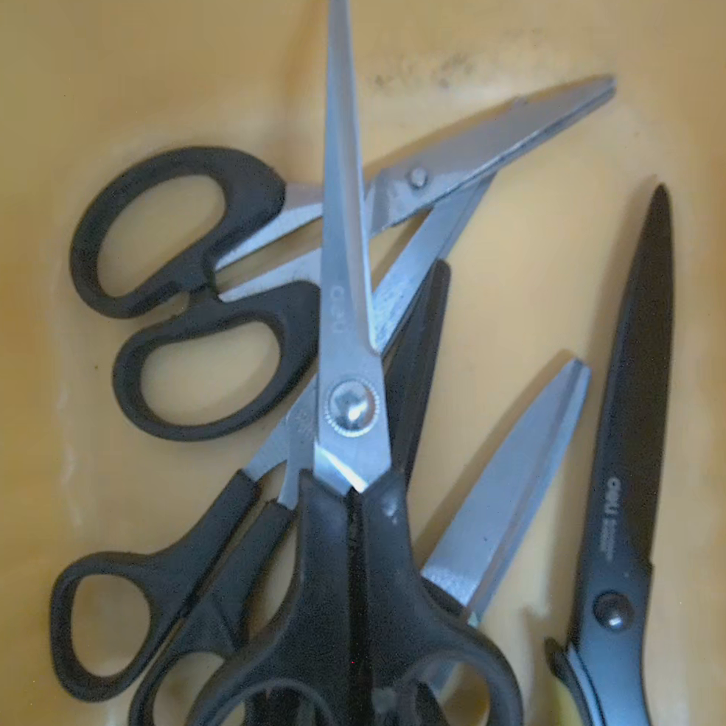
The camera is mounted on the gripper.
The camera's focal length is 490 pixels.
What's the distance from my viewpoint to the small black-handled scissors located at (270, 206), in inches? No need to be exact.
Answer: 4in
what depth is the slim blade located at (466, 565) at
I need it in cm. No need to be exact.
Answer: 11cm
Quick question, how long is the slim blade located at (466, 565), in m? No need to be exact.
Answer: 0.05m
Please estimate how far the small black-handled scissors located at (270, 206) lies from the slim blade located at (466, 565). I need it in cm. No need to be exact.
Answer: 8cm
